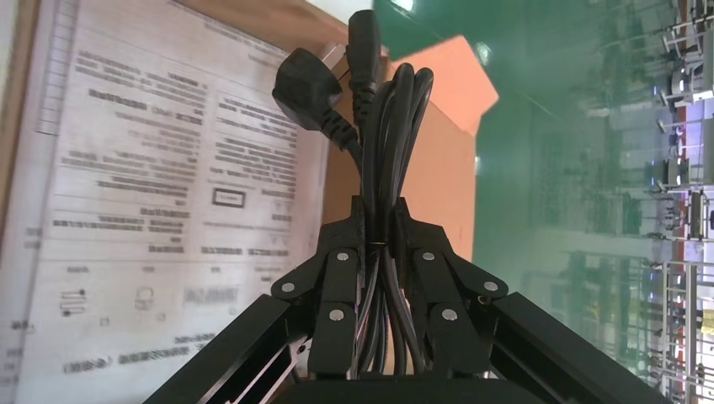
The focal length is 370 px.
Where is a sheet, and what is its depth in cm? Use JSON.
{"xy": [152, 194], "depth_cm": 19.2}
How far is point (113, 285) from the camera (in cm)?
18.0
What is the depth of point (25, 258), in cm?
15.6
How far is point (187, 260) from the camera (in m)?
0.206
